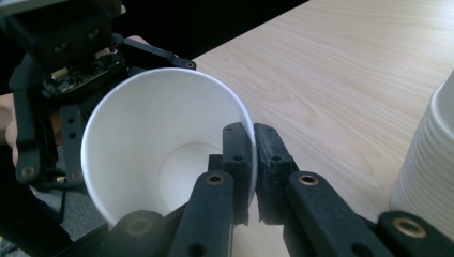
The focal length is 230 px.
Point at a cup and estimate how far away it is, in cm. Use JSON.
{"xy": [157, 120], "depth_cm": 10.4}
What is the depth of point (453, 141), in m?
0.103
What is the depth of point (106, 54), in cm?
14.7
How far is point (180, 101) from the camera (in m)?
0.100
